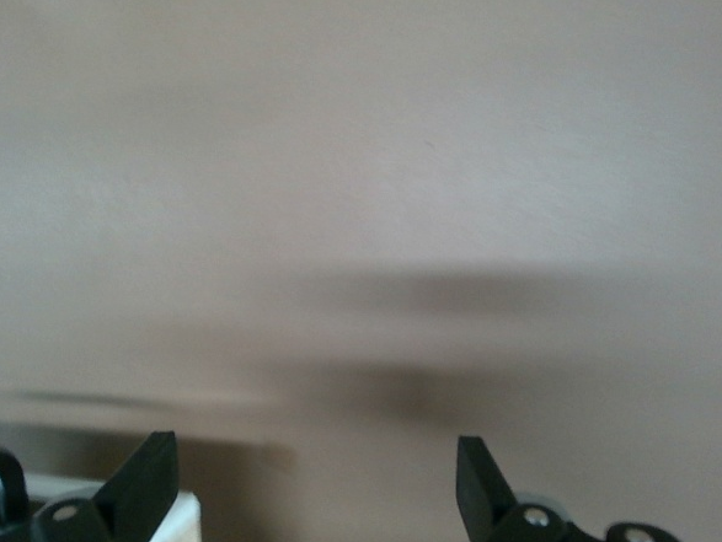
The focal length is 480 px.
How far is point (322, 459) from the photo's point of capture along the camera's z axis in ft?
1.19

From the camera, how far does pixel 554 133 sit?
30.3 centimetres

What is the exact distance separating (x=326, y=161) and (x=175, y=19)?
0.17 meters

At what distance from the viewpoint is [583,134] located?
11.75 inches

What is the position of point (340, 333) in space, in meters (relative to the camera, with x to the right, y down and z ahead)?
(-0.015, 0.046, 0.350)

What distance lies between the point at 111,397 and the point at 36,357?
86 mm

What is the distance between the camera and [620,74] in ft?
0.95

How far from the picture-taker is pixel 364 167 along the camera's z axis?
0.33 meters

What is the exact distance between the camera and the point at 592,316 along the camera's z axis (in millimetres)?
306

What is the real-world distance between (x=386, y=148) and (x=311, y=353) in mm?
159

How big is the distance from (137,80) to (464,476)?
0.38 metres

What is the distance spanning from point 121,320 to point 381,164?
0.25 metres

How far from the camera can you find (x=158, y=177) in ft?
1.23

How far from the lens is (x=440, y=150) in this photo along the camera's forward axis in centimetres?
32.1

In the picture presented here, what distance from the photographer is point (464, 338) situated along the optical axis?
1.075 feet

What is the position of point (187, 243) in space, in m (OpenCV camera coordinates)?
(-0.138, -0.021, 0.375)

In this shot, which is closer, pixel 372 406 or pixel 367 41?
pixel 367 41

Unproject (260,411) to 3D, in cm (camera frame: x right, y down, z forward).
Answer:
(-7.9, 11.0, 37.2)

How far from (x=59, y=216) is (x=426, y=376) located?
0.34 m

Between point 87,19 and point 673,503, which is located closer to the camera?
point 673,503

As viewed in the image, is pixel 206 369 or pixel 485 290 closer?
pixel 485 290
